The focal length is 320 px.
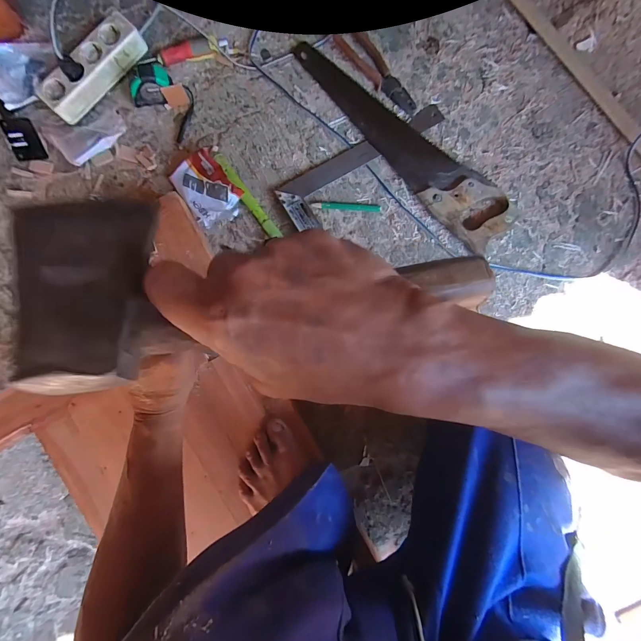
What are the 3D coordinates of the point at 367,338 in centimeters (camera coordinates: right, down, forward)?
(2.1, 0.8, 14.2)

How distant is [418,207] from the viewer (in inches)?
23.23

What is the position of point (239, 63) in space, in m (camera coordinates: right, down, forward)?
(-0.152, -0.485, 0.597)

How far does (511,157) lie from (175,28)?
676 mm

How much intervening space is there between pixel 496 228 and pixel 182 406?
0.581 metres

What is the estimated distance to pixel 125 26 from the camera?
539 millimetres

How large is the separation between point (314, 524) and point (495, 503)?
0.677 feet

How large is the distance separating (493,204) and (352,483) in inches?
22.63

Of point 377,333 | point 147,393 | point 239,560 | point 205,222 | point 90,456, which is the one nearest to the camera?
point 377,333

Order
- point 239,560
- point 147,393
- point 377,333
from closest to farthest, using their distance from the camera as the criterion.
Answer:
point 377,333 < point 239,560 < point 147,393

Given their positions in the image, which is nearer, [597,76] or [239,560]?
[239,560]

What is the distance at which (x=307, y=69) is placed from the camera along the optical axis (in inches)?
23.49

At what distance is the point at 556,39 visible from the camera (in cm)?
58.6

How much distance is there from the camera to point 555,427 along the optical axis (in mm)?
161

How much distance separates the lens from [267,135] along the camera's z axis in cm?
58.6

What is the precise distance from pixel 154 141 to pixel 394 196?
1.502 ft

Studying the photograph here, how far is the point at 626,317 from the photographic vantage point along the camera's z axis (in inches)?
23.35

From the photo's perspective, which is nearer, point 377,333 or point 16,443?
point 377,333

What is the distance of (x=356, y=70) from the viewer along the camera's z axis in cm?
59.5

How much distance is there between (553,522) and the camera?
35.7cm

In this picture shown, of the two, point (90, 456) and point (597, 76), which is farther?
point (597, 76)

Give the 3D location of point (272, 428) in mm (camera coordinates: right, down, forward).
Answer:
(-71, 158, 465)

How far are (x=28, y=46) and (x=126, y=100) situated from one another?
18.0cm
